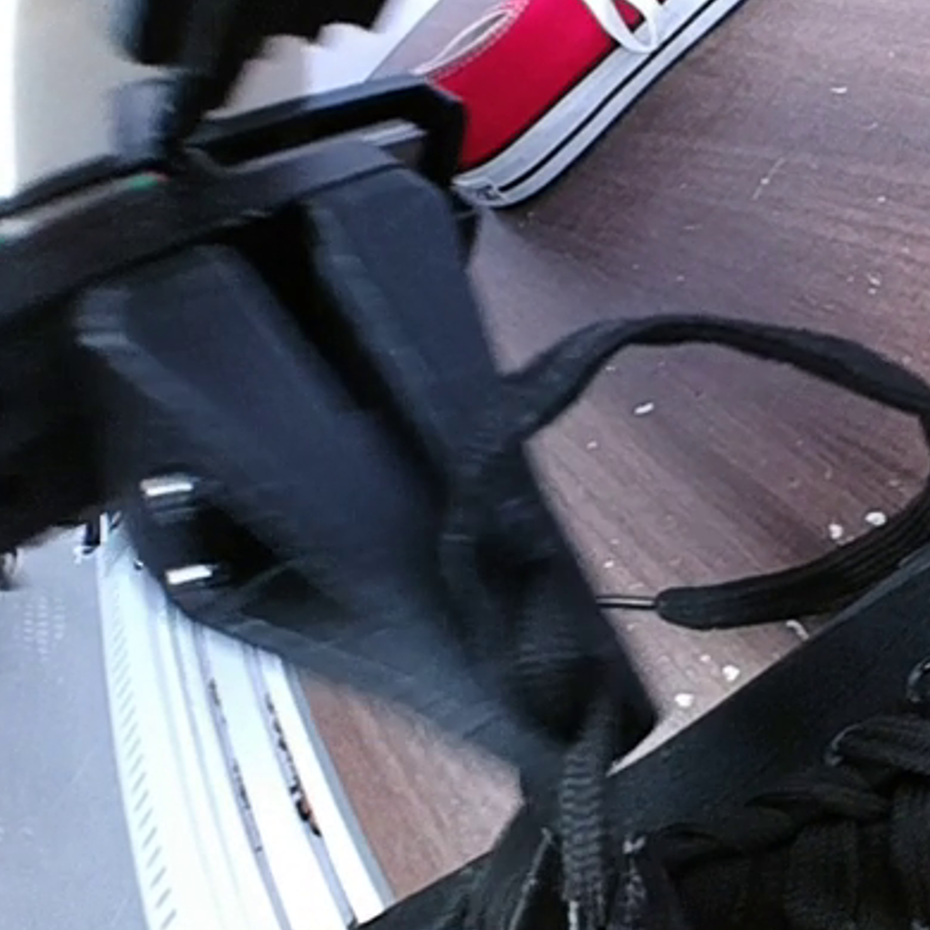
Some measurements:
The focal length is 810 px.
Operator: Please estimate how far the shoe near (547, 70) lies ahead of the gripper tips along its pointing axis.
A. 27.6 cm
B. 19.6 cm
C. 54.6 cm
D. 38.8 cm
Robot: A
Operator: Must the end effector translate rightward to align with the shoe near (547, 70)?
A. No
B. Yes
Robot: A
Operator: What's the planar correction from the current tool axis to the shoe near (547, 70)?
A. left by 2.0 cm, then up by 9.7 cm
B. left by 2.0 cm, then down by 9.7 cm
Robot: A
